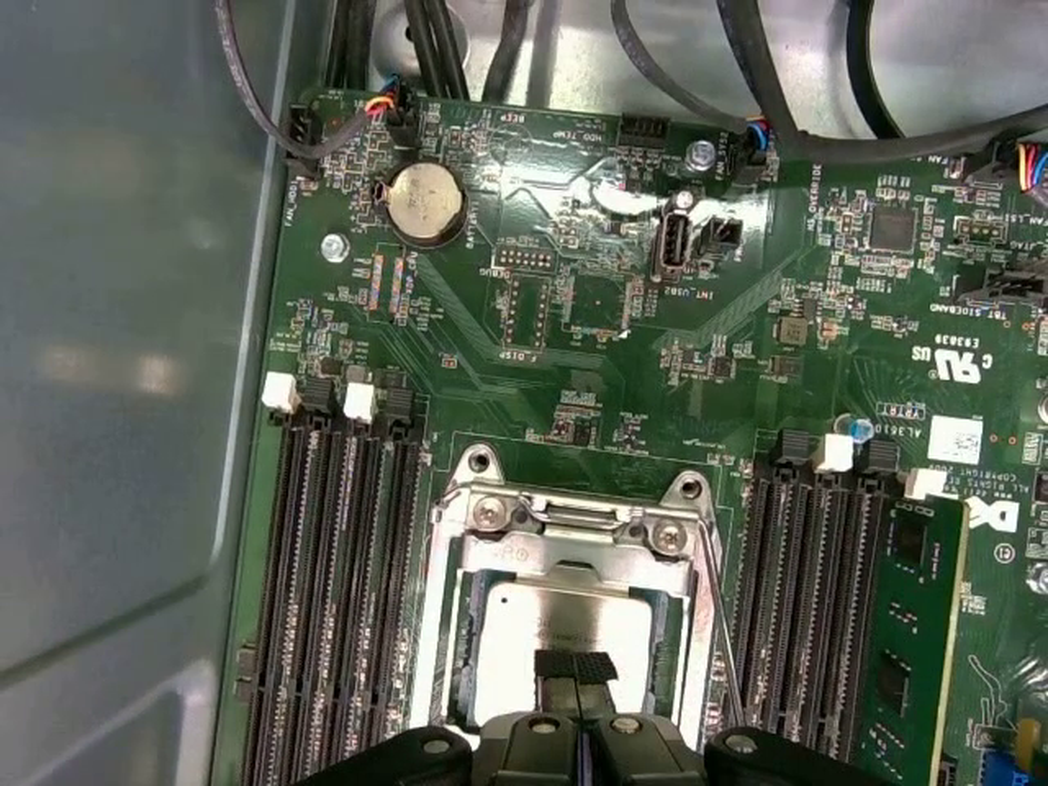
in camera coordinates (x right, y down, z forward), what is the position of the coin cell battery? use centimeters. (-2.6, -5.2, 16.9)
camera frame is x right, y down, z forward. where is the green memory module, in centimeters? (8.8, 5.5, 14.7)
